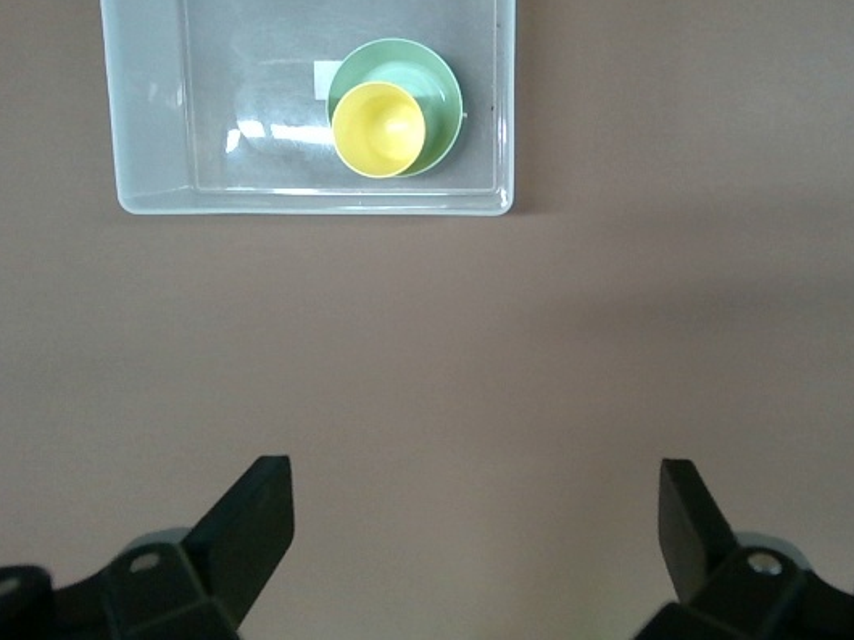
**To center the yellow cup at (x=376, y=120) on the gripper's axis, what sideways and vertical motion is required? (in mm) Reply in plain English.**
The gripper should go 107 millimetres to the left and 147 millimetres up.

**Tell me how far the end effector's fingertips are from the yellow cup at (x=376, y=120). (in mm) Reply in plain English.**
Distance is 412 millimetres.

